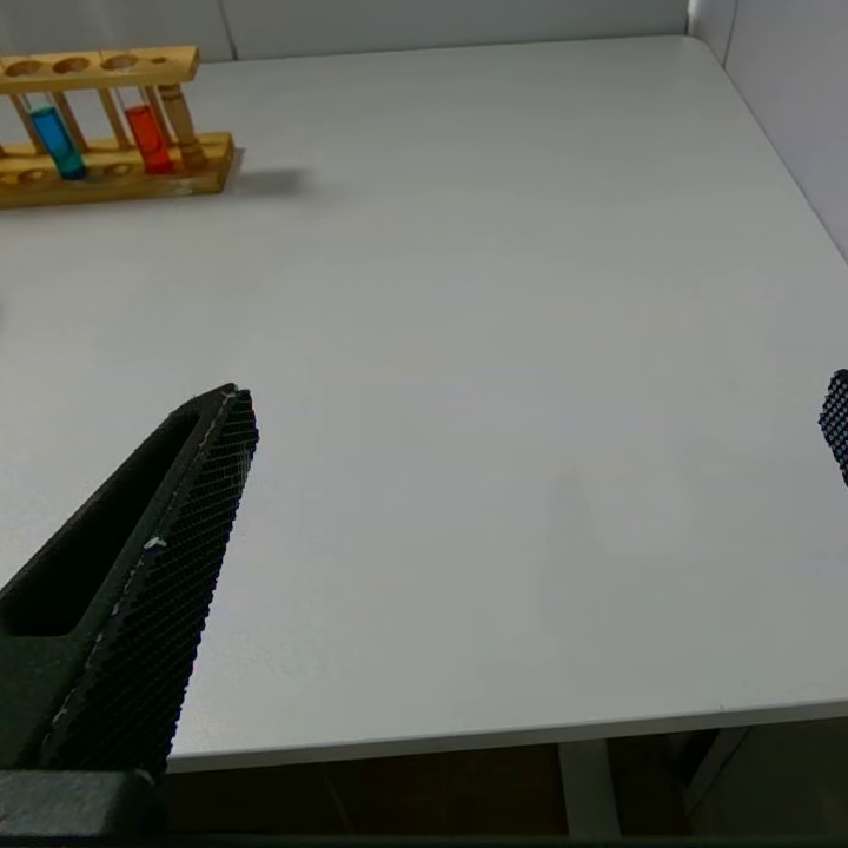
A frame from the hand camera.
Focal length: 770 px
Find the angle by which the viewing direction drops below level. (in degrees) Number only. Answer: 47
